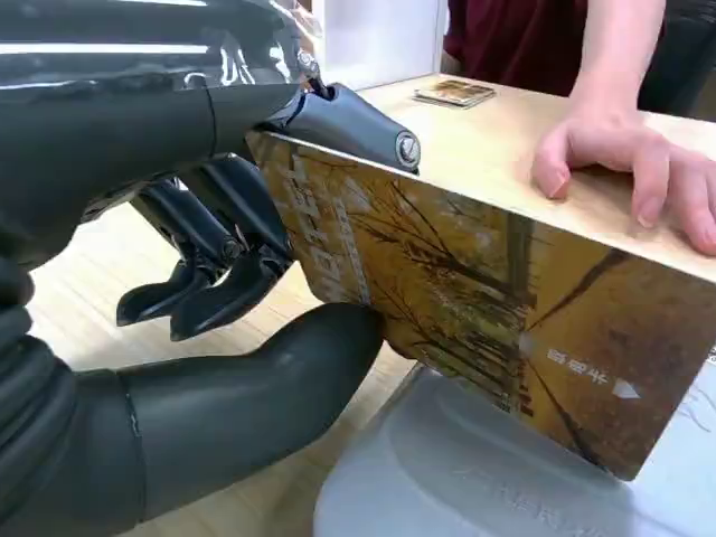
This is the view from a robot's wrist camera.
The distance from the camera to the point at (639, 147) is 268 mm.
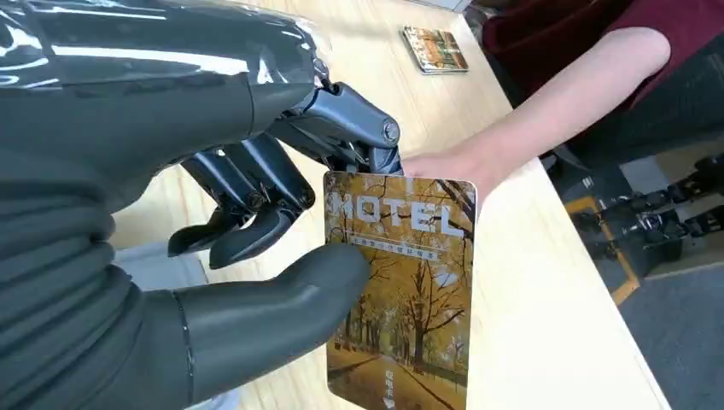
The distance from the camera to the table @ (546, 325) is 355 mm.
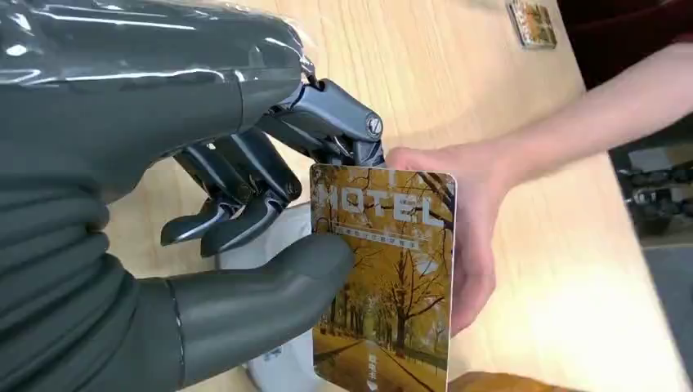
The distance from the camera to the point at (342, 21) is 258 mm.
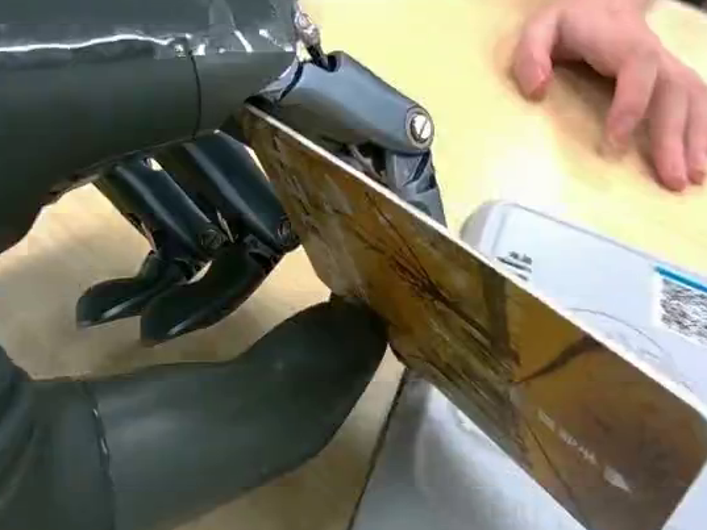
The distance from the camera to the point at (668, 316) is 155 mm.
